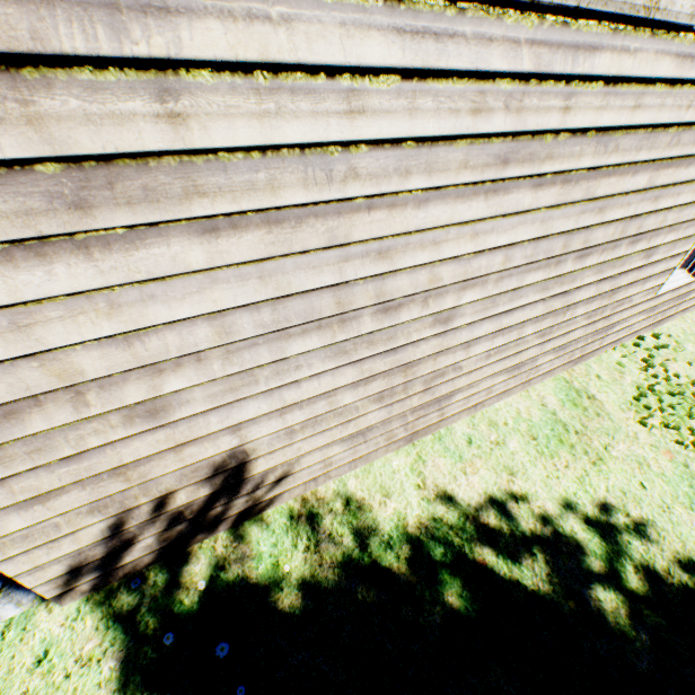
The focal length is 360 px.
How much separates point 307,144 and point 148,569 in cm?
335

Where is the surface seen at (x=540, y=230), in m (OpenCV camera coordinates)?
(1.43, -0.86, 2.68)

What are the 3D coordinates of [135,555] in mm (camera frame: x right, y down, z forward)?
(-1623, 1596, 2758)

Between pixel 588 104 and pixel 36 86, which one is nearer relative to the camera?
pixel 36 86

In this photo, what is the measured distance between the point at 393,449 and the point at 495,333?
160 cm

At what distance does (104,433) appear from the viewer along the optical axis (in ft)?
6.22

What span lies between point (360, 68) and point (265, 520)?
3366mm

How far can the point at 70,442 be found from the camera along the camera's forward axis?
1.83 metres

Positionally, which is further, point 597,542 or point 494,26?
point 597,542

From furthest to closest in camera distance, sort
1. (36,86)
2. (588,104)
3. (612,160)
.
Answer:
1. (612,160)
2. (588,104)
3. (36,86)

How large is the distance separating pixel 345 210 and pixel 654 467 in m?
4.57

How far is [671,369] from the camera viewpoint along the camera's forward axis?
5.32 m

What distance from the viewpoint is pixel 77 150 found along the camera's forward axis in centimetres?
114

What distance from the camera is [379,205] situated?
6.05 feet

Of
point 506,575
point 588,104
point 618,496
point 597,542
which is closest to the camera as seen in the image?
point 588,104

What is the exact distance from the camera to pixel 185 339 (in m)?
1.77

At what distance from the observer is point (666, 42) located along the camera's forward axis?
2105 millimetres

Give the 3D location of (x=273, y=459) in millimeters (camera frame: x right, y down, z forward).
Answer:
(-588, 890, 2857)

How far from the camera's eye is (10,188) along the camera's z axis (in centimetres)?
112

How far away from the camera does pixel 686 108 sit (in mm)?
2612

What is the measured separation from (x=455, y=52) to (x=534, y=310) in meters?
2.49

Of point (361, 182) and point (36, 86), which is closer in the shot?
point (36, 86)

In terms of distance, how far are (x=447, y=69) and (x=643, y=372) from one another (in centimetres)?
549
